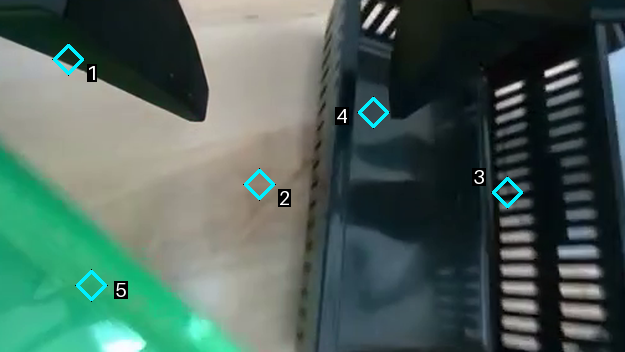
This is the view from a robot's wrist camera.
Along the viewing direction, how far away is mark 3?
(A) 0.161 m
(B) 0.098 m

(A)

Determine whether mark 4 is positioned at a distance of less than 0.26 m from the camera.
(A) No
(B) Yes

(B)

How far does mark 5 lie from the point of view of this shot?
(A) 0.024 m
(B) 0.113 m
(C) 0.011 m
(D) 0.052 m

(B)

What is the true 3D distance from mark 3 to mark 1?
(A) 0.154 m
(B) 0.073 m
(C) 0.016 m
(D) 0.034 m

(A)

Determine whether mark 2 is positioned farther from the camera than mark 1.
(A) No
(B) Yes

(B)

